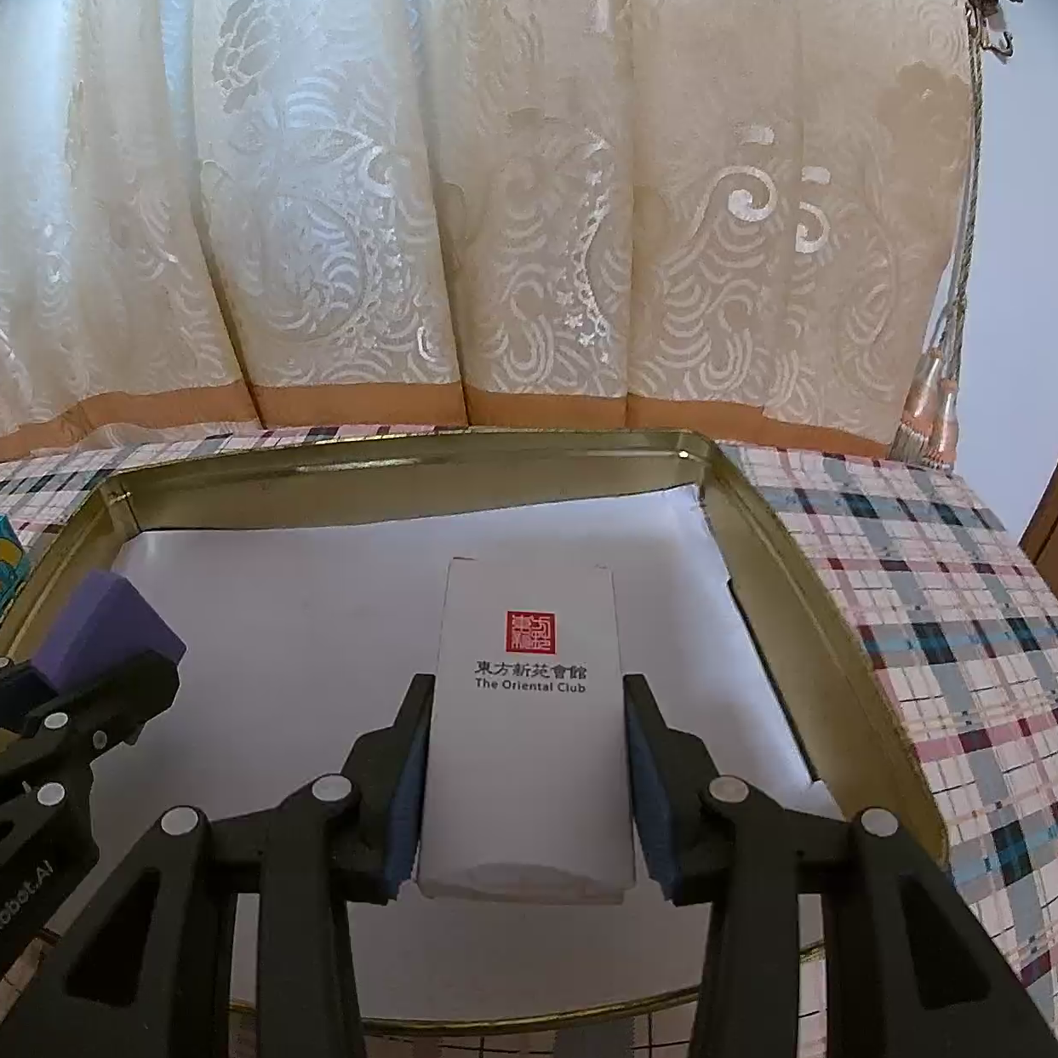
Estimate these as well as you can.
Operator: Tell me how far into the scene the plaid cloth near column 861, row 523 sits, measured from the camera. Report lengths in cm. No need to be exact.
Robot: about 26 centimetres
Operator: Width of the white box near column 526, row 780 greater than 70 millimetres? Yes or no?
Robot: no
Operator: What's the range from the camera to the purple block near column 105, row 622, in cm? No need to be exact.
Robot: about 11 centimetres
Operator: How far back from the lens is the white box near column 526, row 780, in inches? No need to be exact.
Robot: about 4 inches
